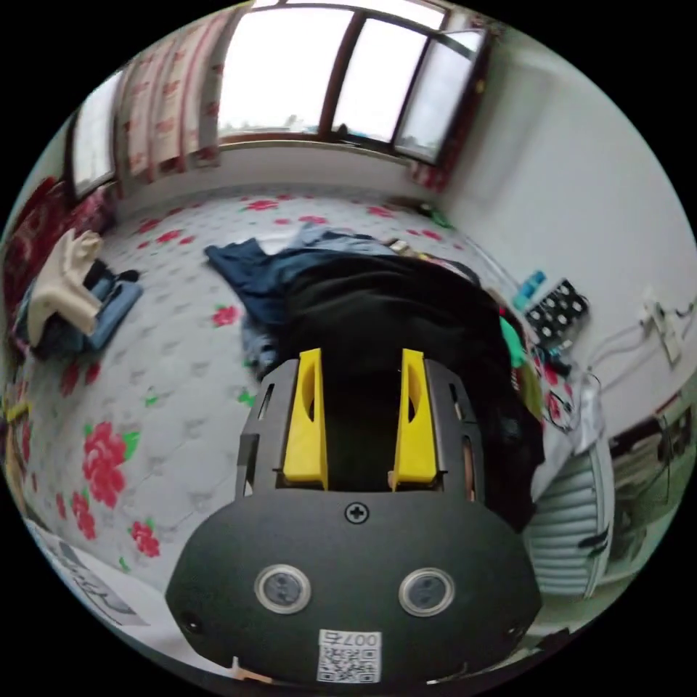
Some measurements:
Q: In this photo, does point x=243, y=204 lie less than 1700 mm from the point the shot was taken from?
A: yes
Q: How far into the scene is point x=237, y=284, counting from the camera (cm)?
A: I'd estimate 55.5 cm.
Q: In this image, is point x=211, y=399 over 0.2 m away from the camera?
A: yes
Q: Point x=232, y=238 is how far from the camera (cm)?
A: I'd say 71.4 cm.
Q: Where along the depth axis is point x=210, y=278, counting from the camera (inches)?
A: The depth is 22.2 in.
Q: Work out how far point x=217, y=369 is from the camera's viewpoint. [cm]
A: Roughly 41.2 cm from the viewpoint.
